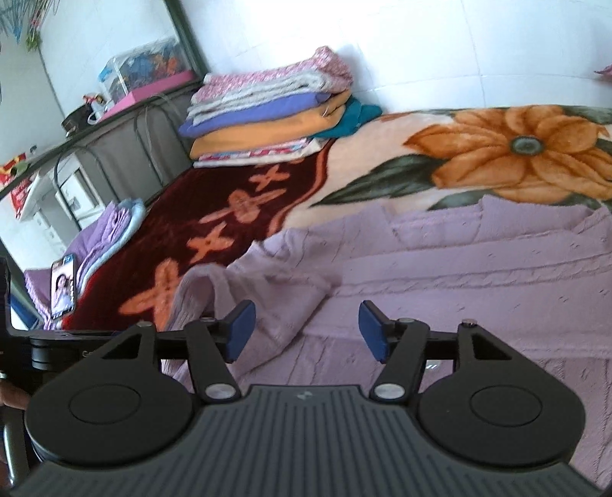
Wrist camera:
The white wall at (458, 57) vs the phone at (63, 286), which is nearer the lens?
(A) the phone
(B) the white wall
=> A
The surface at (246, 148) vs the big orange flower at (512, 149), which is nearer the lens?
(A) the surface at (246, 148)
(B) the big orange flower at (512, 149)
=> B
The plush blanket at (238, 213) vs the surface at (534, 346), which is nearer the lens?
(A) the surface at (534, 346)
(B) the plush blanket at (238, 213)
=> A
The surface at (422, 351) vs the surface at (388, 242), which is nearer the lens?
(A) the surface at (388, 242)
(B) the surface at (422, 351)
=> B
